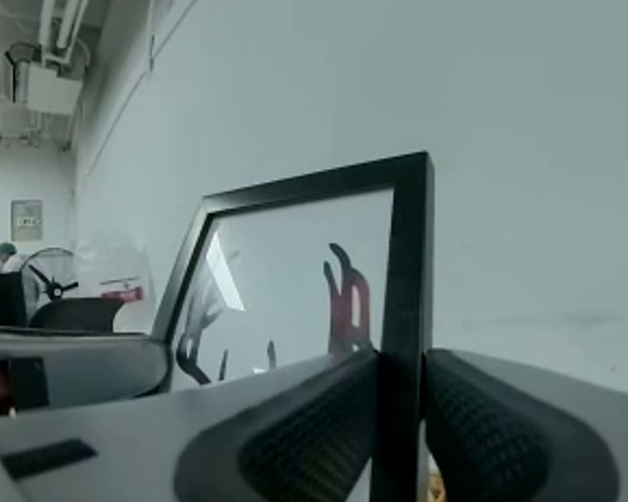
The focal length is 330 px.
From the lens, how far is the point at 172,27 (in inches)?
45.49

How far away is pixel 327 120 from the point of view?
542 millimetres

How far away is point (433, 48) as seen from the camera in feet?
1.23

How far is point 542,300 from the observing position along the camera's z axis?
0.32 meters

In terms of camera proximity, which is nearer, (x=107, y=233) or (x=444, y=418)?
(x=444, y=418)

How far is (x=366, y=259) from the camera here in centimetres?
13.3

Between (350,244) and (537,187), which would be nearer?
(350,244)

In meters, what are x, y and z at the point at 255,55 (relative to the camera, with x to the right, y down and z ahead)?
(-0.158, -0.444, 0.700)

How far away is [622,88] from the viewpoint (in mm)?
212

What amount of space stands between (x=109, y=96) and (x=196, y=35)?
1537mm

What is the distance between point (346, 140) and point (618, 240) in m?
0.41

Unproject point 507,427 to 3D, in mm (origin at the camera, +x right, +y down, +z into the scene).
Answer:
(43, 44, 67)

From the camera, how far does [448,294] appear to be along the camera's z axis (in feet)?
1.35

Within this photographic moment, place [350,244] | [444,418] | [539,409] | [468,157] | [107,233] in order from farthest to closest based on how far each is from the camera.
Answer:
1. [107,233]
2. [468,157]
3. [350,244]
4. [444,418]
5. [539,409]

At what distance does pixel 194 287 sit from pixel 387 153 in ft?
1.18

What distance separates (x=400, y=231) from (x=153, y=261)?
4.603ft

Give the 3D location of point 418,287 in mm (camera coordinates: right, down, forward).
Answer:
(37, 14, 117)

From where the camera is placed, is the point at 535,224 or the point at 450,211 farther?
the point at 450,211

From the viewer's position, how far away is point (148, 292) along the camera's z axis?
143.2cm

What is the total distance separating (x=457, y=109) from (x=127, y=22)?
2.45 metres

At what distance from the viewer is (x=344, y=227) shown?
0.14m

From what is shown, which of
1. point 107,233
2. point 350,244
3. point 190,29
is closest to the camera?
point 350,244

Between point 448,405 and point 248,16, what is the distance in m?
0.91
